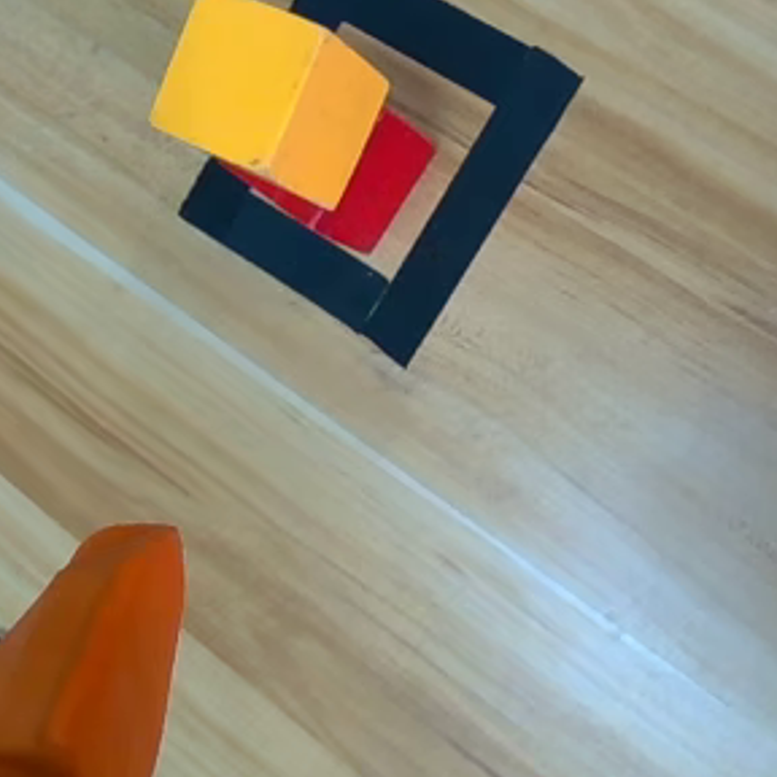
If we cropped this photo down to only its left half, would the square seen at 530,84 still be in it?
no
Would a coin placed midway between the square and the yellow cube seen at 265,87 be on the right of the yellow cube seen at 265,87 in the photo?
yes
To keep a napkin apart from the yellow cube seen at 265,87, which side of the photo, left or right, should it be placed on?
right
